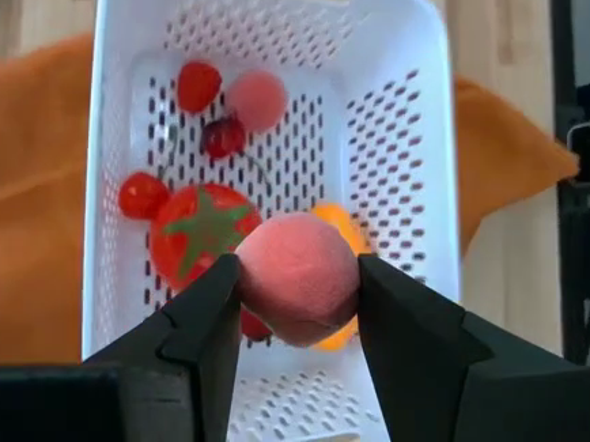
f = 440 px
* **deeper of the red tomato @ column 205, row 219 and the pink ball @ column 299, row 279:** red tomato
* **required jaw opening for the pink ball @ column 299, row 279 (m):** 0.030
